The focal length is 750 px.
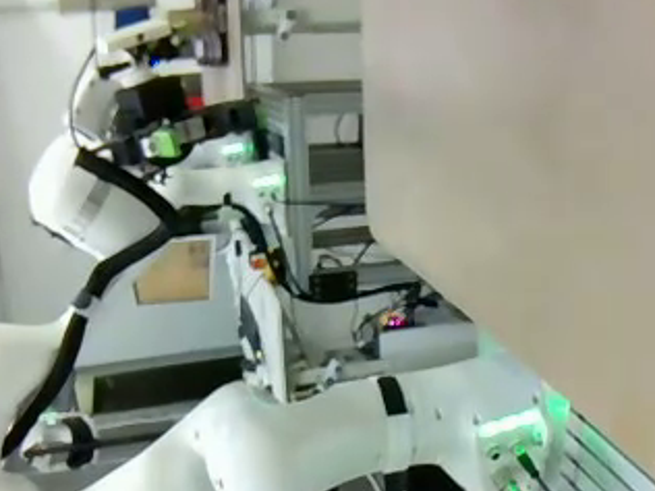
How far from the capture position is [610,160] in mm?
457

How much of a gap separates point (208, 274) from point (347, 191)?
3.281ft

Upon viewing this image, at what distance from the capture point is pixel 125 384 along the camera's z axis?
651.9 cm

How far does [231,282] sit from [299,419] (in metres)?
2.590

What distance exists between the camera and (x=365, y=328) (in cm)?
257.3

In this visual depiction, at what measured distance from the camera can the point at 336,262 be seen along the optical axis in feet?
7.994

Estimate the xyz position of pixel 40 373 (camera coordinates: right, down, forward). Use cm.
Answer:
(-32.1, 13.5, 79.4)

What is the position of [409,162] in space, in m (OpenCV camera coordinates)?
(0.089, -0.092, 0.828)

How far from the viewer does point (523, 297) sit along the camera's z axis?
592mm

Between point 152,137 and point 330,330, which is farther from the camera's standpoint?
point 330,330

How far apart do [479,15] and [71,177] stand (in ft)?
1.432

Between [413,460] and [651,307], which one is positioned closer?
[651,307]

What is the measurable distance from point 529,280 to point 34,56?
20.150ft

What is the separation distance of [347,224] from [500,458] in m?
1.774

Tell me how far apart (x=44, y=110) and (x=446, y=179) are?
5.996 m

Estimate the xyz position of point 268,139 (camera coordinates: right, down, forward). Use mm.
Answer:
(-195, -347, 2460)

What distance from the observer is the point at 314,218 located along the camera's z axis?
7.562ft

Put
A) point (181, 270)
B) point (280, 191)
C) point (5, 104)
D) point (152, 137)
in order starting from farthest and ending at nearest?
point (5, 104)
point (181, 270)
point (280, 191)
point (152, 137)

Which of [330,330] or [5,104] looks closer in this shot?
[330,330]

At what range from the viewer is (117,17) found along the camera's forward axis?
5.915 meters

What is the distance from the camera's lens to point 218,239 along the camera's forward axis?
314.3 centimetres

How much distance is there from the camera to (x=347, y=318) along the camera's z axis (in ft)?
8.344

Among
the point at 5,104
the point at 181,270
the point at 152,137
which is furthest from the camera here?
the point at 5,104
